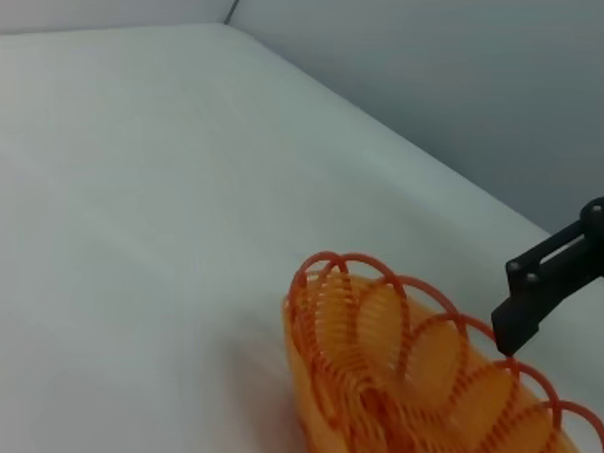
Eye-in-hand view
How far from the camera would you say the basket at pixel (448, 448) is in cm? Number only.
Answer: 41.1
How far from the camera would you say point (274, 10) is in cm? Number only.
Answer: 82.2
How far from the camera would you say point (146, 123) is in cm? Number only.
Answer: 58.2
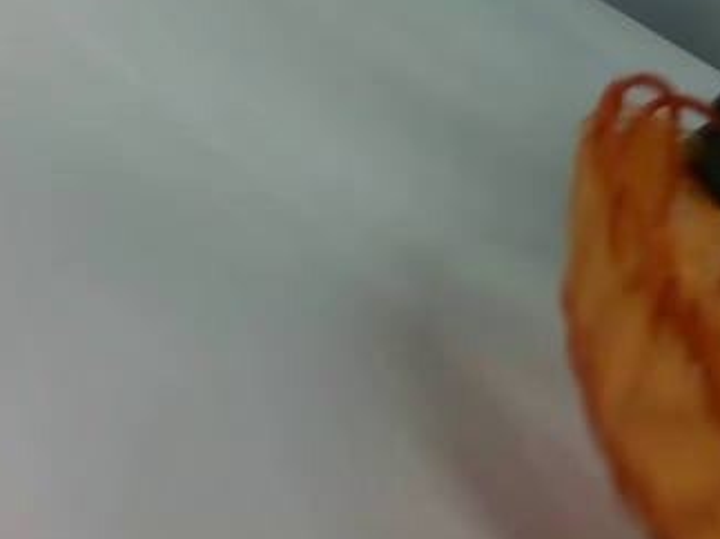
How far from the camera would you say point (438, 375) is in cm? Number only.
Answer: 40.2
How far from the camera would you say point (257, 81) is in cm? Number only.
Answer: 50.8
How far from the camera would you say point (159, 248) is in cm? Number only.
Answer: 39.2
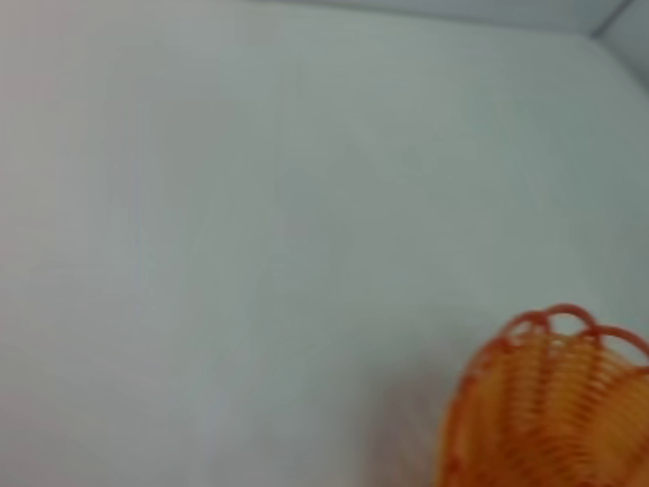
How far from the camera would you say point (396, 101) is in cm? Number only.
Answer: 52.4
How far from the camera would you say point (24, 355) is in cm? Number only.
Answer: 28.6
How far from the camera would you say point (394, 188) is in cm? Number only.
Answer: 46.5
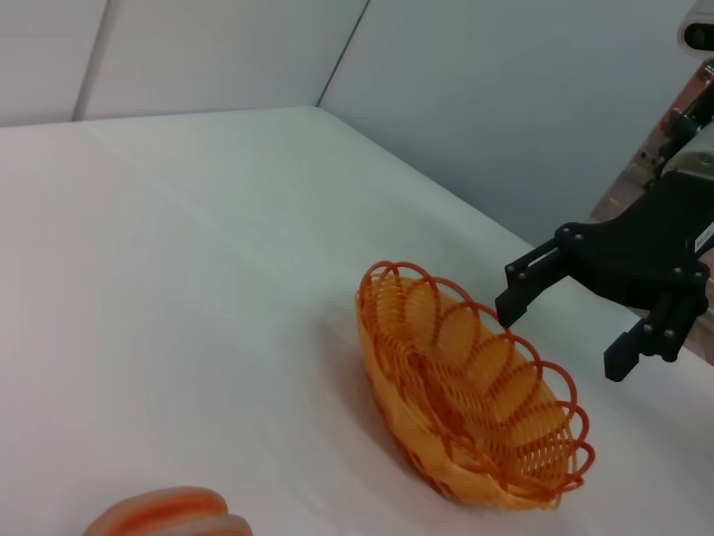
How far from the camera would you say point (493, 80) is in cm? Number only.
Answer: 74.9
How far from the camera would you say the basket at pixel (469, 391) is in cm? Number only.
Answer: 41.3
How far from the camera would you say point (351, 228) is in cm? Number only.
Answer: 57.6
